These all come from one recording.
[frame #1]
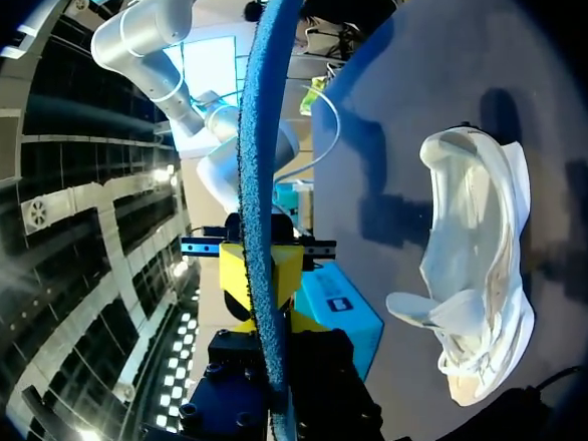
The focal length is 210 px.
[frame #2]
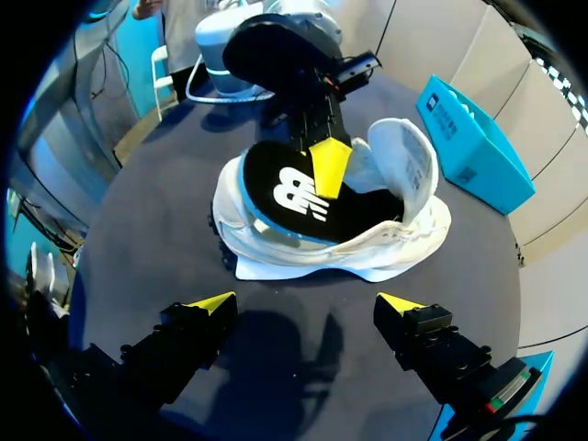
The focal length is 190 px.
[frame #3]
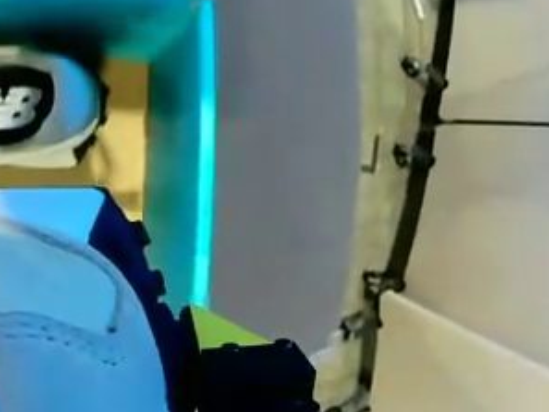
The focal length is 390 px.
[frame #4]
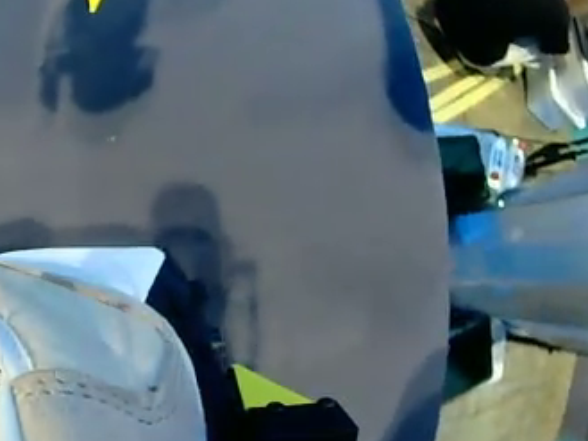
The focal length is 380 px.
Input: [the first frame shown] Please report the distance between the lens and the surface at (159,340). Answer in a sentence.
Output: It's 4.47 m away.
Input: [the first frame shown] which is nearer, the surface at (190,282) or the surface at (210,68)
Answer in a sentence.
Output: The surface at (210,68) is closer to the camera.
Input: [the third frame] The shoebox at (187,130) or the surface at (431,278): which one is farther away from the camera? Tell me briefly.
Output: Probably the surface at (431,278).
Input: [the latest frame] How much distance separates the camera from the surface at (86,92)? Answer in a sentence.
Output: It's 0.35 m away.
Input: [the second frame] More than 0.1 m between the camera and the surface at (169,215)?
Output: Yes.
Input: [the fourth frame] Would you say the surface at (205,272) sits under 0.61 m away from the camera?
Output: Yes.
